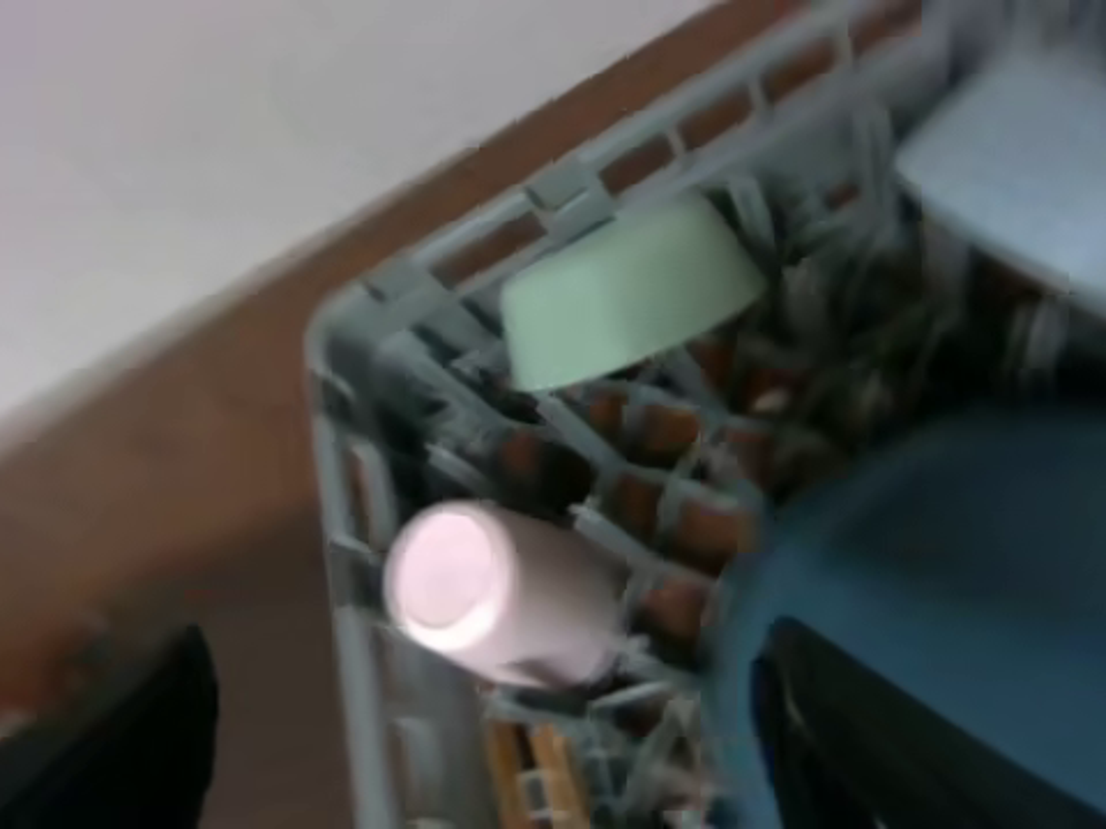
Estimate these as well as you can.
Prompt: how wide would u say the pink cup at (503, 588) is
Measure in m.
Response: about 0.062m

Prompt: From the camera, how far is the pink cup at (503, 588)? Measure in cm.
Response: about 26.9cm

